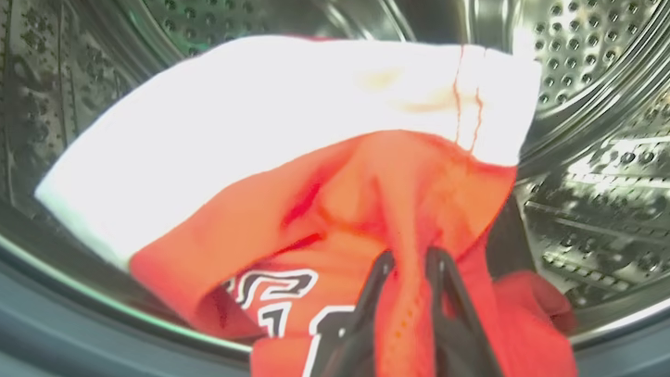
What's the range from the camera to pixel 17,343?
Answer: 159 millimetres.
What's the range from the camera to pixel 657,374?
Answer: 121 millimetres.
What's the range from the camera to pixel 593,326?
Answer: 149 millimetres.
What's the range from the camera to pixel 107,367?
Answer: 167 millimetres.
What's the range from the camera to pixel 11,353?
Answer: 155 millimetres.
